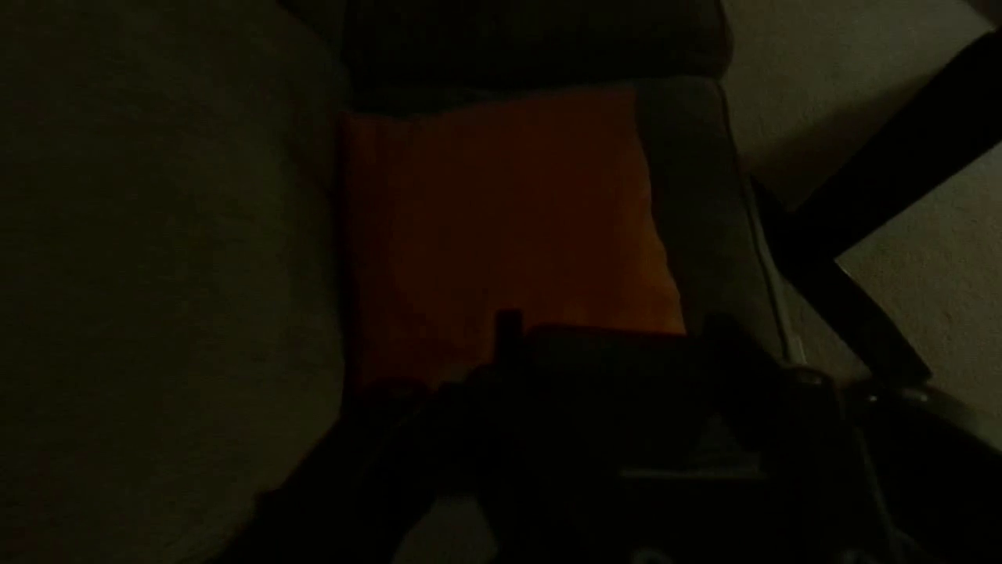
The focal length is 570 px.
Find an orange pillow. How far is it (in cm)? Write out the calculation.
Pixel: (502, 219)
Edge pixels: (345, 256), (653, 219)
Size in pixels = √((653 − 345)² + (256 − 219)²) = 310 px
Physical size ≈ 35.4 cm
Depth = focal length × physical size / size in pixels = 570 × 35.4 / 310 = 65.1 cm
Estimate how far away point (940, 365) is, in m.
1.15
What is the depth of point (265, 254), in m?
0.53
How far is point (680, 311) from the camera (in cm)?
65.7
